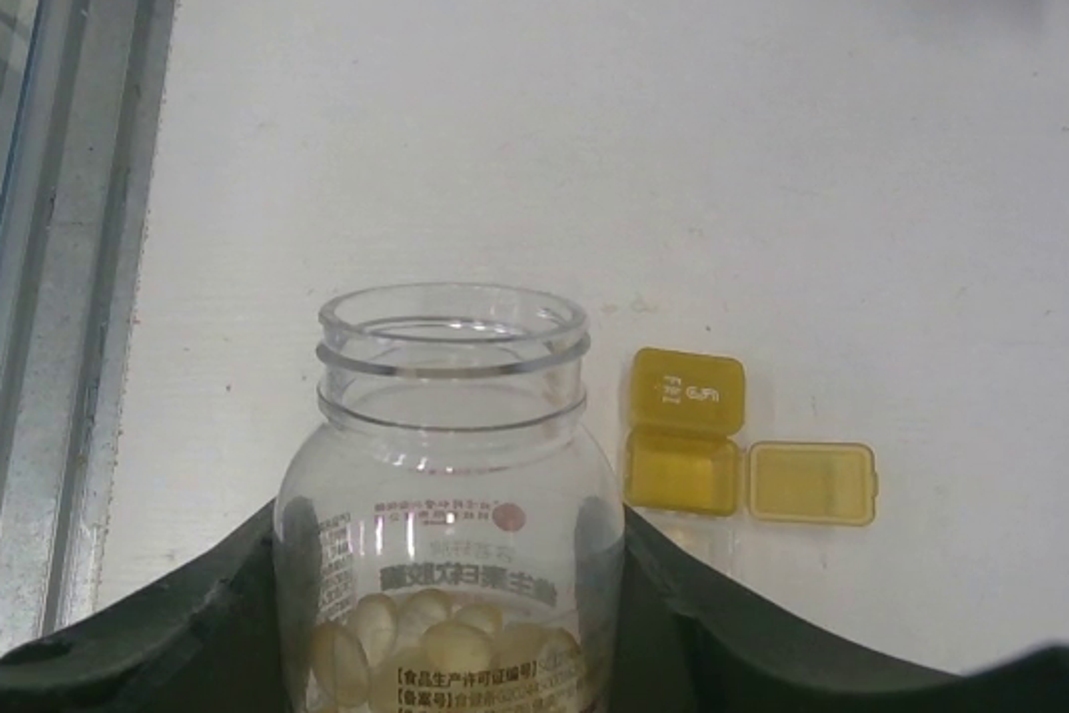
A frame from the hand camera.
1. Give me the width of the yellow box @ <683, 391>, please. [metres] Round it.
0.03 m
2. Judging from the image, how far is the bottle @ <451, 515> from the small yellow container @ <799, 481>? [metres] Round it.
0.21 m
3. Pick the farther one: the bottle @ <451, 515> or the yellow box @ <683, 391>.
The yellow box
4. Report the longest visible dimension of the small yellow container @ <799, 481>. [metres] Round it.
0.04 m
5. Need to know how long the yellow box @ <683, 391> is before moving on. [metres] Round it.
0.04 m
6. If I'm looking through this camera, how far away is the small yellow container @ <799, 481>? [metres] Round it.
0.27 m
